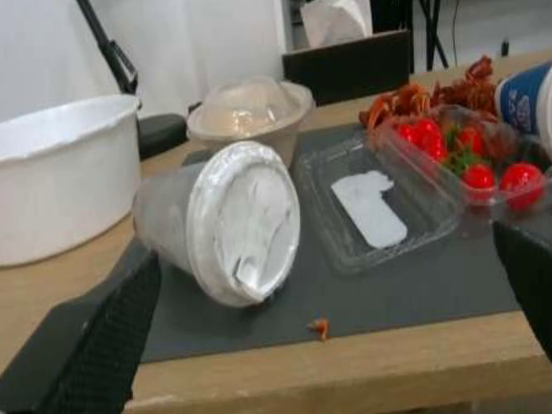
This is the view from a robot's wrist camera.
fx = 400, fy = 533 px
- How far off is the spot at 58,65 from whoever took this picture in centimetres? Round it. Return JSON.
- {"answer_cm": 83}
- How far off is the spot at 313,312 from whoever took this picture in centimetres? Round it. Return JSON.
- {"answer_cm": 27}
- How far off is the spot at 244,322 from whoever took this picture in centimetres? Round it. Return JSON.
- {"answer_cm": 27}
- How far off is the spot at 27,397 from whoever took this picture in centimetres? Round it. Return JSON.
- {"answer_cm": 7}
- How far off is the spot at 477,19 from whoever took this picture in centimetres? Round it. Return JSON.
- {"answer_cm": 265}
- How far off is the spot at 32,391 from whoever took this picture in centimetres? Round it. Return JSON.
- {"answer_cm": 7}
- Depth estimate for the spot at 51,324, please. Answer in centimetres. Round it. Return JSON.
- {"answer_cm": 9}
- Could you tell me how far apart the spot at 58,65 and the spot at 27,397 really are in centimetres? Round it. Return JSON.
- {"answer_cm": 89}
